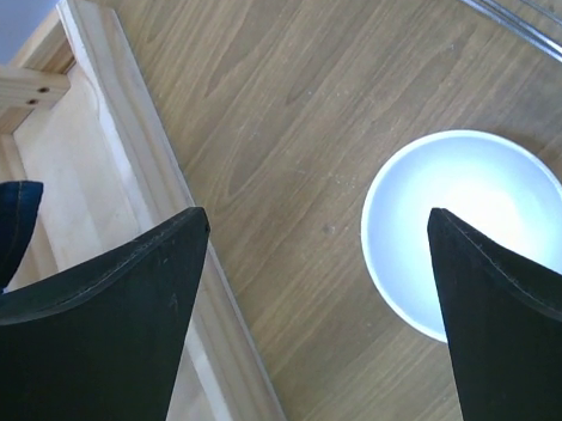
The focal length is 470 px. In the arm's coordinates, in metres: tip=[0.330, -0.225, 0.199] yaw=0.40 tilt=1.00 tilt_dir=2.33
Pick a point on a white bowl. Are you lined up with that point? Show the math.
White bowl: at (470, 172)
Where the gripper would land, going straight down: (453, 197)
Gap right in the image: about 0.012 m
Gap up in the image: about 0.016 m
Image right, in the arm's axes = (cos(yaw), sin(yaw)) = (cos(0.40), sin(0.40)) = (0.921, 0.389)
Image up, in the arm's axes = (-sin(yaw), cos(yaw)) = (-0.389, 0.921)
Move = gap right * image right + gap up * image up = 0.012 * (0.921, 0.389) + 0.016 * (-0.389, 0.921) = (0.005, 0.019) m
Goal = tip + move = (0.330, -0.225) + (0.005, 0.019) = (0.335, -0.206) m
Distance to move = sqrt(0.005^2 + 0.019^2) = 0.01965 m
Lined up (within 0.02 m)? 0.01965 < 0.02, so yes
